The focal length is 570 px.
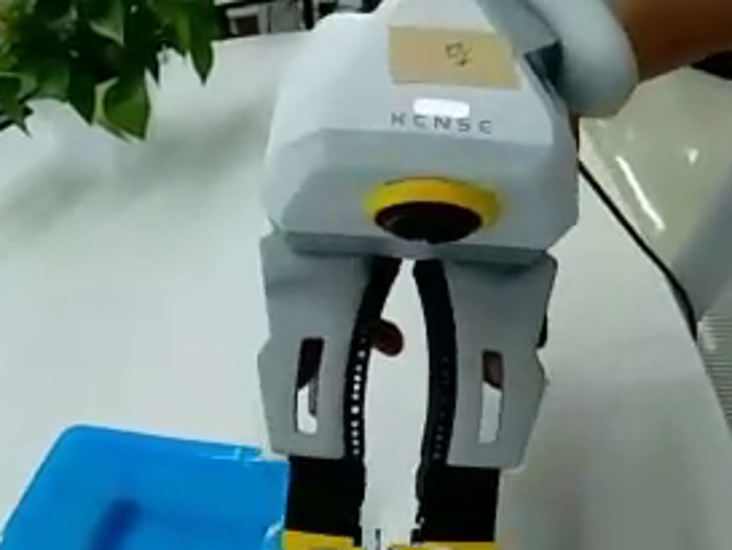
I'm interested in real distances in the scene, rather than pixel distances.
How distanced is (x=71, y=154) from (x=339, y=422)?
33.54 inches

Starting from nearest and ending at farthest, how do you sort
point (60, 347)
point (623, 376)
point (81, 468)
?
point (81, 468) → point (623, 376) → point (60, 347)

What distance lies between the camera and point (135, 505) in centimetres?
25.2

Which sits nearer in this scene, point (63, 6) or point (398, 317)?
point (398, 317)

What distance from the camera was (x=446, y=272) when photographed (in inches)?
6.34

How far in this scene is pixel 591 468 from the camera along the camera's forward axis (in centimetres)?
26.1

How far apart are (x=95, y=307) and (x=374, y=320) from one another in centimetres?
34.2

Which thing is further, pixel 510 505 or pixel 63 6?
pixel 63 6

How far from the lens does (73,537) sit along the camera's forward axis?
0.727ft

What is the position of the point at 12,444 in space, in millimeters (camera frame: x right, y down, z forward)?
(-225, 105, 298)

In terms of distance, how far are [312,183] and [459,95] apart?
0.03 meters

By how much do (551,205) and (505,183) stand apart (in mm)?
15

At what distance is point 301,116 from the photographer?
4.16 inches

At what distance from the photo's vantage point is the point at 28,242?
1.796 ft

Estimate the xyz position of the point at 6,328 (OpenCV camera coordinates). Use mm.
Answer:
(-304, 43, 409)

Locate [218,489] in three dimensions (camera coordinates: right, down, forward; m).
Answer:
(-0.066, 0.095, 0.233)

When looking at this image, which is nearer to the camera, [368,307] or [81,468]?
[368,307]

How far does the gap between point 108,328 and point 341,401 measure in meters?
0.31

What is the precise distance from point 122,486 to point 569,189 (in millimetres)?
246

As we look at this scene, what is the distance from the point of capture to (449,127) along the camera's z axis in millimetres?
99

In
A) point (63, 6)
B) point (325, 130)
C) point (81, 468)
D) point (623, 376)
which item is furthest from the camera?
point (63, 6)

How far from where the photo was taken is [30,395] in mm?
337

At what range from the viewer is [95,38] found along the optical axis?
53.6 cm
